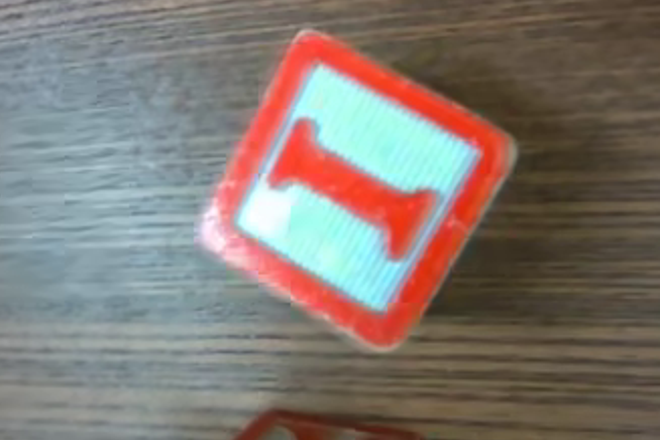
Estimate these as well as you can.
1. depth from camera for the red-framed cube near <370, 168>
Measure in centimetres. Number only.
8
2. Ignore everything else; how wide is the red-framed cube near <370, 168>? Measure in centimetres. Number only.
3
